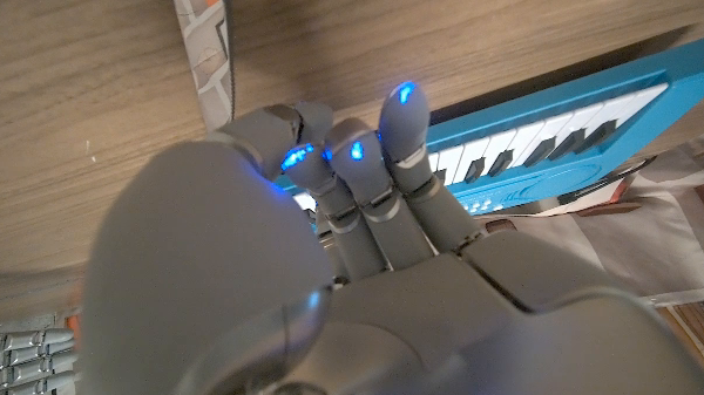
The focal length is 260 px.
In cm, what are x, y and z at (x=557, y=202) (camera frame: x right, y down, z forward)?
(40.1, 0.9, 53.0)

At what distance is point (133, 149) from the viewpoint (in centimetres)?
15.4

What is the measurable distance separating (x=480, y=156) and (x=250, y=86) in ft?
0.53

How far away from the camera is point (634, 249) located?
51.2 centimetres

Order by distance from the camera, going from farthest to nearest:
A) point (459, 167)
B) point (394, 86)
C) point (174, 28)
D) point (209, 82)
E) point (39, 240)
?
point (39, 240), point (459, 167), point (394, 86), point (209, 82), point (174, 28)

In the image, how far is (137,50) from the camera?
0.337 ft

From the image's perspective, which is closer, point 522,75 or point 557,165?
point 522,75

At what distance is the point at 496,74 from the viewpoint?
168mm

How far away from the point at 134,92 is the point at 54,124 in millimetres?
48

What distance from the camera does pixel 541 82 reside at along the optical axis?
0.19 meters

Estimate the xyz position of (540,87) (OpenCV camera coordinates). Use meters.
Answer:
(0.132, -0.071, 0.193)

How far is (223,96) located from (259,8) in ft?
0.16

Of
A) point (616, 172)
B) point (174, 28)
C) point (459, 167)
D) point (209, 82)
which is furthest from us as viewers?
point (616, 172)

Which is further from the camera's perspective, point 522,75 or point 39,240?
point 39,240

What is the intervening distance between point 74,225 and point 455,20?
335 mm

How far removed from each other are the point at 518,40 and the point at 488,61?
0.01m

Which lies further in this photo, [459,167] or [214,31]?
[459,167]

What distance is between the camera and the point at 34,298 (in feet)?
1.50

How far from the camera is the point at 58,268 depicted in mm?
332

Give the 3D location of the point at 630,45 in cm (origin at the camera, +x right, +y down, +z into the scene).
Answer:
(17.1, -8.6, 17.1)

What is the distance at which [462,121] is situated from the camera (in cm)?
17.4

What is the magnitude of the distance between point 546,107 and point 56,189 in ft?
1.07

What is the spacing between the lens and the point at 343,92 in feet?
0.49
